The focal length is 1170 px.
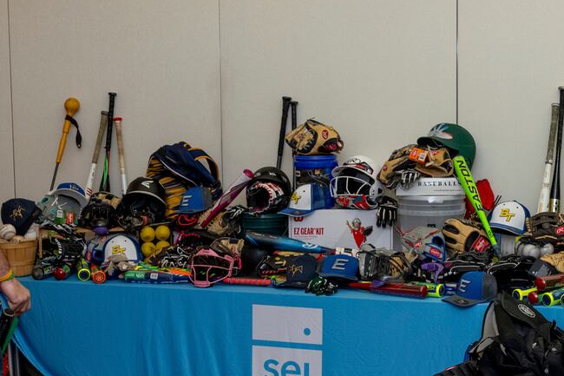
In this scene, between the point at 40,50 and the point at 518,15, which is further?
the point at 40,50

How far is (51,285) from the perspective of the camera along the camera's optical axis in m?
5.10

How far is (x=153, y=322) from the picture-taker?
16.1ft

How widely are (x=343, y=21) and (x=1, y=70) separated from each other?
189 centimetres

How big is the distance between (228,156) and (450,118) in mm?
1150

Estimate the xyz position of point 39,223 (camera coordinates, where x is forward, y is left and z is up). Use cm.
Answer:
(550, 110, -17)

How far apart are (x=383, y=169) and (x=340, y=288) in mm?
581

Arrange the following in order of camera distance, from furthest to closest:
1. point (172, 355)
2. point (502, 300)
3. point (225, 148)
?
point (225, 148) > point (172, 355) > point (502, 300)

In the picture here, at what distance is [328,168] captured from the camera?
17.0 ft

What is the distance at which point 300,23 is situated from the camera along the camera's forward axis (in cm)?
558

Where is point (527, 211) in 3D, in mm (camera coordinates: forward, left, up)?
(4976, -1059, -99)

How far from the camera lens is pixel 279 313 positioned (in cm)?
466

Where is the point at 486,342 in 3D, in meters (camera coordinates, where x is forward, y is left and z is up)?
(3.95, -0.70, -0.53)

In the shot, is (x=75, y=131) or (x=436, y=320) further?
(x=75, y=131)

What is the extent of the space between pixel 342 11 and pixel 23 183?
1.96 meters

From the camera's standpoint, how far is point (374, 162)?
541 centimetres

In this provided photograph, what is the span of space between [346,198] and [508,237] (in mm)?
722

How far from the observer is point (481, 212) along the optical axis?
481 centimetres

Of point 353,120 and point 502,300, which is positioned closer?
point 502,300

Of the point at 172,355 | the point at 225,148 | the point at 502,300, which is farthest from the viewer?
the point at 225,148

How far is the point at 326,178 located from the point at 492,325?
1236mm

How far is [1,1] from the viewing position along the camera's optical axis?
6.24 metres

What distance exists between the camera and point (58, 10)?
611 cm
